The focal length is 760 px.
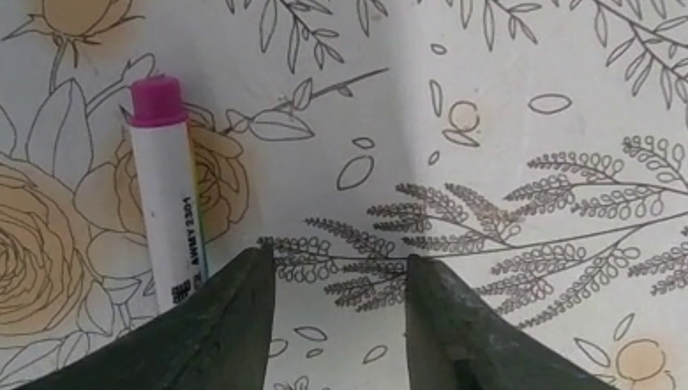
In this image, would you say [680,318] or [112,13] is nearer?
[112,13]

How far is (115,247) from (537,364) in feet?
0.30

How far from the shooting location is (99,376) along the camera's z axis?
0.09m

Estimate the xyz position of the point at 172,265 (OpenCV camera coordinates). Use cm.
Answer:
(-3.2, 1.3, 14.3)

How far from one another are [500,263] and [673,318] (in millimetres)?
40

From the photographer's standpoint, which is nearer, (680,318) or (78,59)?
(78,59)

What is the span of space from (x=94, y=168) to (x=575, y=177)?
3.72 inches

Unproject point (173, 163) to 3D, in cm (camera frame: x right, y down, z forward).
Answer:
(-3.1, -0.6, 13.8)

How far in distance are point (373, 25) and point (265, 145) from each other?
0.03 metres

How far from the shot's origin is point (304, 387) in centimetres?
16.4

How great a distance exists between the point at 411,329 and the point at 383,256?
0.02 meters

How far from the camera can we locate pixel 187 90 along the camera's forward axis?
0.14m

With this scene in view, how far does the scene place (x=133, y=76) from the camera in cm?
14.2

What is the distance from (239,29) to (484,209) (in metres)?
0.06

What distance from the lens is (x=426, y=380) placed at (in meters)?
0.11

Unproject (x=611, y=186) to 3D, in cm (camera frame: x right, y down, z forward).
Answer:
(5.3, -0.2, 15.1)

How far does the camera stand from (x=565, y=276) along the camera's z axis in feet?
0.51

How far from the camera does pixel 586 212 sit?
15.2cm

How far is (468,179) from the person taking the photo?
14.9cm

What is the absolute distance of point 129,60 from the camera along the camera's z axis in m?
0.14
